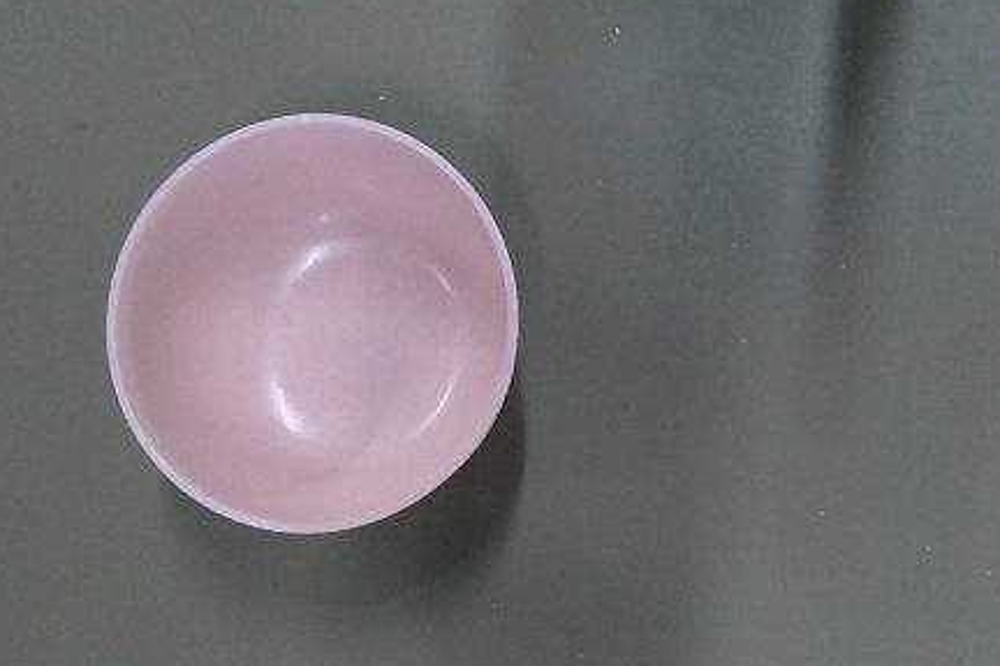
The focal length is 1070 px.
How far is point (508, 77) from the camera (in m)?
0.40
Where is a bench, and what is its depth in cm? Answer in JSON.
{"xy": [957, 514], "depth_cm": 37.8}
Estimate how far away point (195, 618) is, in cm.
39.6
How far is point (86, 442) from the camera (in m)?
0.40
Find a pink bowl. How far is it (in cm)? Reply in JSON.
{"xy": [315, 324], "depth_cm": 39.4}
